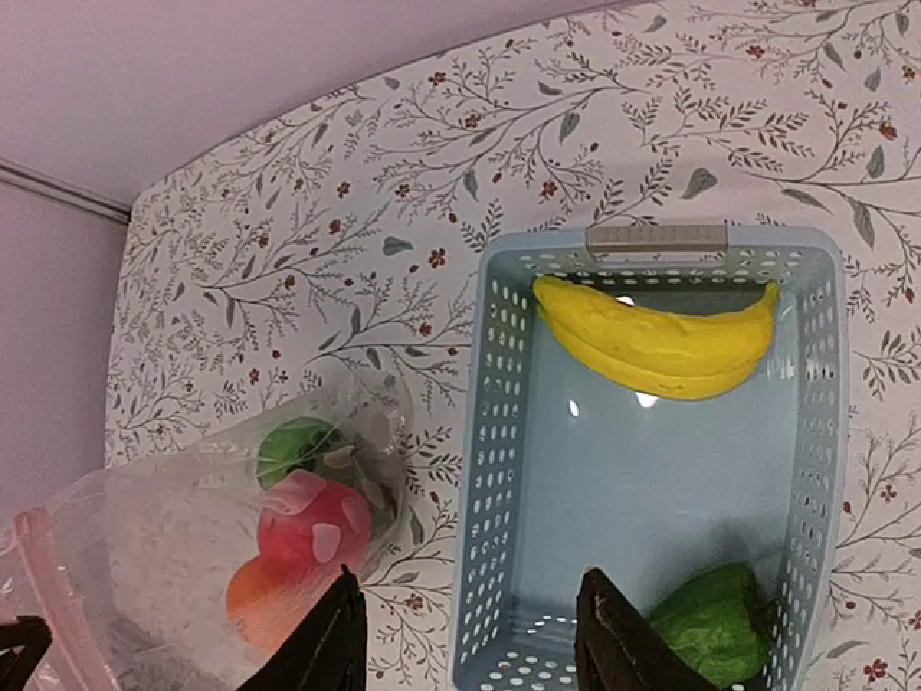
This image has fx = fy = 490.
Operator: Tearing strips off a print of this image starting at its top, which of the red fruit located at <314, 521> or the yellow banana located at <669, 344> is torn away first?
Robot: The yellow banana.
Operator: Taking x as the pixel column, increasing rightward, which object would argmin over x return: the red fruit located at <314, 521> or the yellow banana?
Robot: The red fruit.
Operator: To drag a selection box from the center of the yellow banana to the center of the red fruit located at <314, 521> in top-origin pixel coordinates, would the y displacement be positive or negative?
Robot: Positive.
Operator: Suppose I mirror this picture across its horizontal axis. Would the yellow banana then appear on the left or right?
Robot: Right.
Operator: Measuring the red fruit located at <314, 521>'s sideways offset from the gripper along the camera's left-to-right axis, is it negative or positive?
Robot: Negative.
